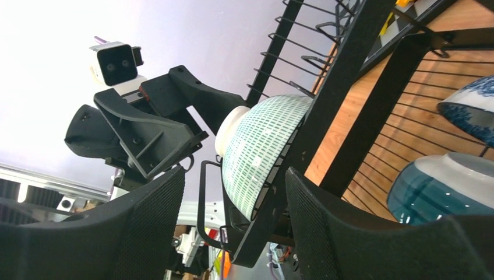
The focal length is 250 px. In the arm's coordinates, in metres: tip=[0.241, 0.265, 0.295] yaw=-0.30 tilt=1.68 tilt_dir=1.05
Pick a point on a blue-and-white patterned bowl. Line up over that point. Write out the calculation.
Blue-and-white patterned bowl: at (477, 103)
Where the gripper would land: right of the image
Error right in the image ≈ 0.093 m, ignoring height (the point only appears left of the landing spot because of the viewpoint)
Error up in the image ≈ 0.059 m
Image right, in the arm's axes = (cos(yaw), sin(yaw)) = (cos(-0.30), sin(-0.30)) = (0.955, -0.296)
Image up, in the arm's axes = (-sin(yaw), cos(yaw)) = (0.296, 0.955)
Move = error right · image right + error up · image up = 0.093 · (0.955, -0.296) + 0.059 · (0.296, 0.955) = (0.106, 0.029) m
New position = tip + move = (0.241, 0.265) + (0.106, 0.029) = (0.347, 0.294) m
Distance to move = √(0.106² + 0.029²) = 0.110 m
Lined up before moving (within 0.02 m)? 0.110 ≥ 0.02, so no
